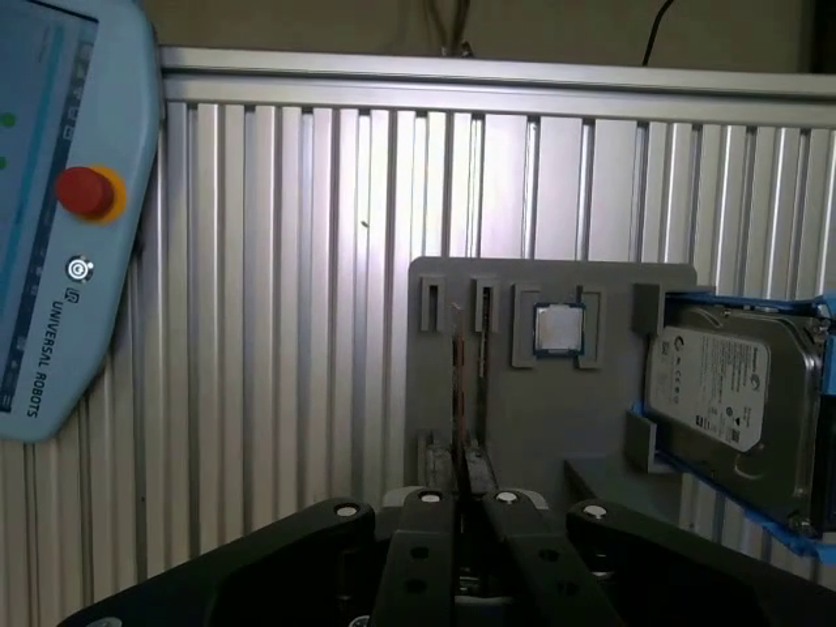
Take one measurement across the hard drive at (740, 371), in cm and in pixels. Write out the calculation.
Real size ≈ 10.7 cm
Opposite edges: (740, 298), (740, 500)
Size in the image = 500 − 298 = 202 px
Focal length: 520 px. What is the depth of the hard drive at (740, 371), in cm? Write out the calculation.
Distance = focal length × real size ÷ size in the image = 520 × 10.7 ÷ 202 = 27.5 cm
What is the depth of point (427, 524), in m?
0.103
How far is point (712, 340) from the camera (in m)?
0.293
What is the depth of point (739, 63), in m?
1.091
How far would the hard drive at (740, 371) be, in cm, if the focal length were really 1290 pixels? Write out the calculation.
Distance = focal length × real size ÷ size in the image = 1290 × 10.7 ÷ 202 = 68.3 cm
